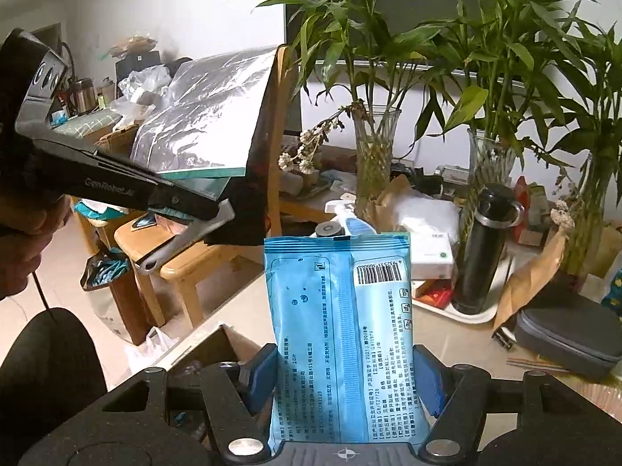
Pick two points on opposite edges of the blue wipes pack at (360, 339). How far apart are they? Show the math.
Real size ≈ 5.4 cm
Edge pixels: (276, 343), (412, 338)
Size in the image = √((412 - 276)² + (343 - 338)²) = 136 px
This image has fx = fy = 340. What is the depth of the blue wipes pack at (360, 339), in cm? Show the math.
Distance from the camera = focal length × real size / size in the image = 340 × 5.4 / 136 = 13.5 cm
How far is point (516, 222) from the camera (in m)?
0.462
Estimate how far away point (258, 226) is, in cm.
90.4
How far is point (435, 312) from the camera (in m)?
0.599
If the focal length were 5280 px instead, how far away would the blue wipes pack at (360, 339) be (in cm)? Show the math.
Distance from the camera = focal length × real size / size in the image = 5280 × 5.4 / 136 = 209.6 cm
